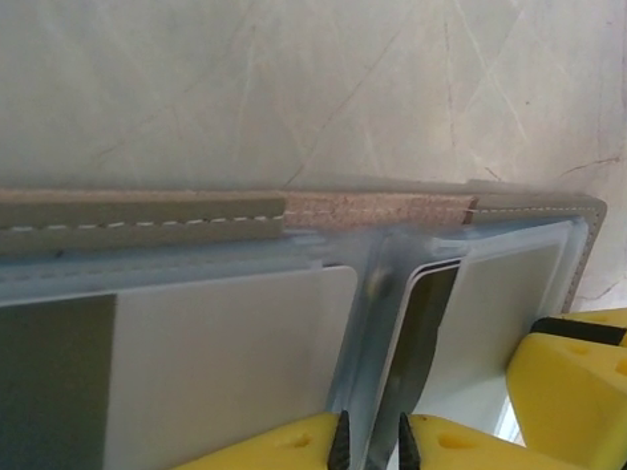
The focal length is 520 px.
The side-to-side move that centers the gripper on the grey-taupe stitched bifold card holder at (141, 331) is 2.7 cm to the left.
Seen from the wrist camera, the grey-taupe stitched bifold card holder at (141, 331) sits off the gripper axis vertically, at 3.7 cm up.
